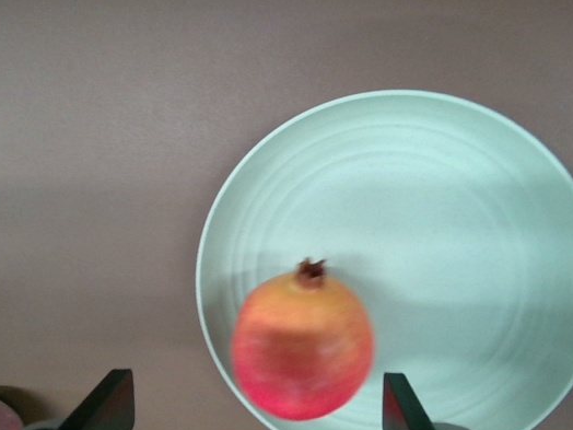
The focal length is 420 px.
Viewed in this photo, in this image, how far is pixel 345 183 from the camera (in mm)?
257

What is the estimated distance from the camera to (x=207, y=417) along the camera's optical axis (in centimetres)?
29.7

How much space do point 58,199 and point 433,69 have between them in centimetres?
26.0

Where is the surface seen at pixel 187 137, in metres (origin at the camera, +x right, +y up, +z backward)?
(-0.064, 0.050, -0.275)

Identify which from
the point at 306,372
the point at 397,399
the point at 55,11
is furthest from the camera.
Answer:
the point at 55,11

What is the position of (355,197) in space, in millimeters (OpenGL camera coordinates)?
(42, 10, -258)

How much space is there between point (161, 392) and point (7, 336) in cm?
12.7

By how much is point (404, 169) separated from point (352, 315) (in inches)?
3.62

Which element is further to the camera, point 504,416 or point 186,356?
point 186,356

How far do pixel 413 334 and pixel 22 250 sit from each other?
10.95 inches

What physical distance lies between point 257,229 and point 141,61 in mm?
131

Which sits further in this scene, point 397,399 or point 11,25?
point 11,25

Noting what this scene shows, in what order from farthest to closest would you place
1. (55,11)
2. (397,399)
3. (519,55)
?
(55,11), (519,55), (397,399)

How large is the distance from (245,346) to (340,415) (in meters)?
0.101

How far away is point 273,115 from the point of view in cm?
26.4

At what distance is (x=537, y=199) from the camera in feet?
0.763

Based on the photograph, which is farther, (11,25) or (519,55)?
(11,25)

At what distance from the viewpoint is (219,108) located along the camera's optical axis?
0.269 metres

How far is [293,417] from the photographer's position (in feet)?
0.710

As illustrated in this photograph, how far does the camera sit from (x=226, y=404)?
29.4cm

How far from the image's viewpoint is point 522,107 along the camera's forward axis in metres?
0.241

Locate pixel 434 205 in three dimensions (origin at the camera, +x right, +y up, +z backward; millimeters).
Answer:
(88, 6, -251)

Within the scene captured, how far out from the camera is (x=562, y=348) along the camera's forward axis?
0.234 metres
